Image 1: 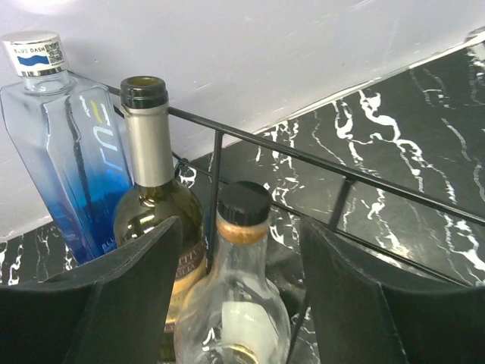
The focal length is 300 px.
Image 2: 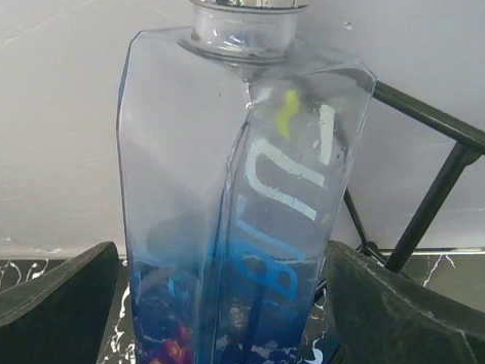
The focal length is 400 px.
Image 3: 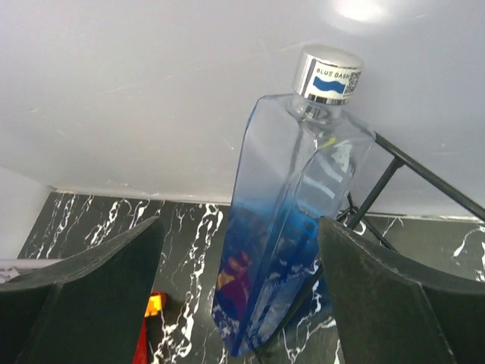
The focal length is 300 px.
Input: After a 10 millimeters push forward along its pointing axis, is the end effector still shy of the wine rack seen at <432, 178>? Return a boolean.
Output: True
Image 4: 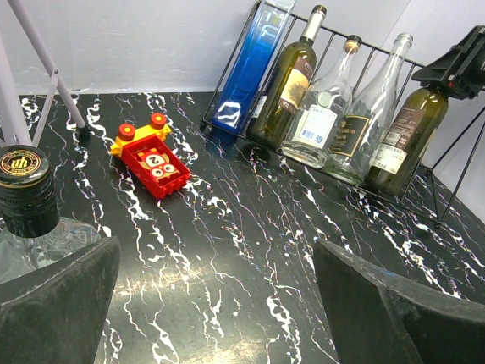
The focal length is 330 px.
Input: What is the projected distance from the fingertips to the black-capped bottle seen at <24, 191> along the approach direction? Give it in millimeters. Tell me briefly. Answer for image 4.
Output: Roughly 30 millimeters.
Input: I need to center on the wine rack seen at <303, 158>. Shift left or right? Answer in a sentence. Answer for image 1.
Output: That's right.
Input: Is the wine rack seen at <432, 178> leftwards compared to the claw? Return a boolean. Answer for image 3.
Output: False
